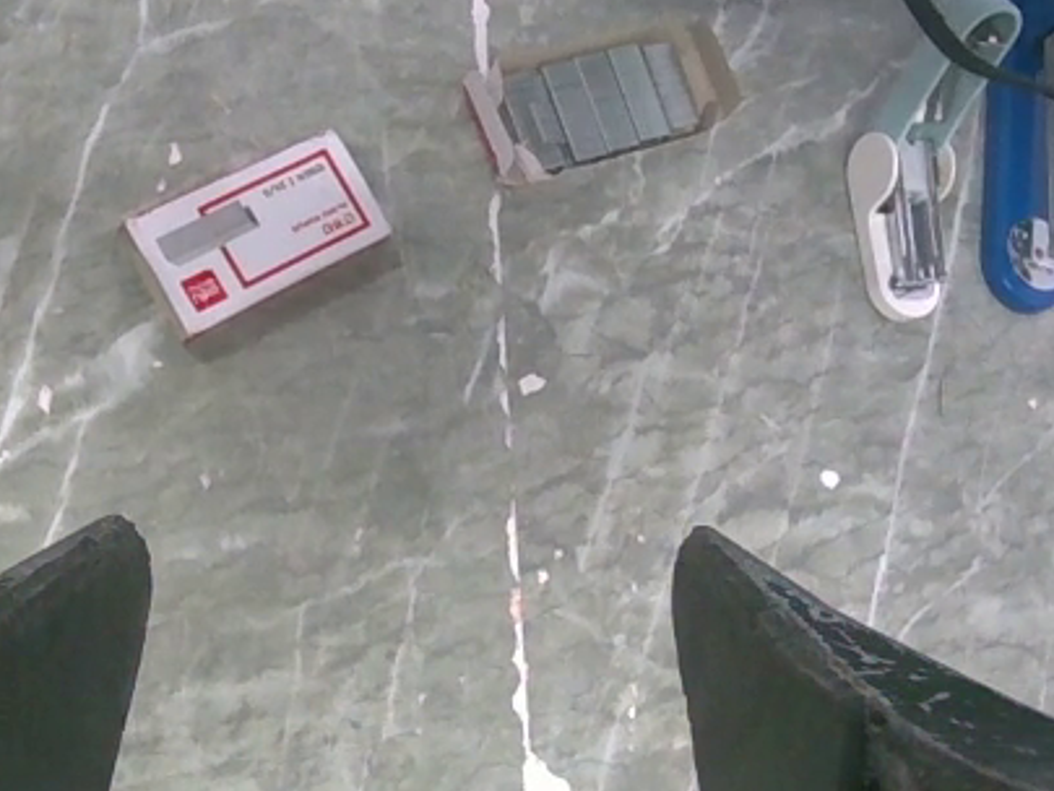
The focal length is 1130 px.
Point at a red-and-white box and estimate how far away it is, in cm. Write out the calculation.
Position in the image: (230, 243)
Opposite edges: (154, 281), (364, 176)
Apparent span = sqrt((364 - 154)^2 + (281 - 176)^2) = 235 px
Physical span: about 6.9 cm
Depth = focal length * physical span / apparent span = 1130 * 6.9 / 235 = 33.2 cm
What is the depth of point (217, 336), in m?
0.33
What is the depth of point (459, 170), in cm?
36.3
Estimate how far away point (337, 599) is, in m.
0.33
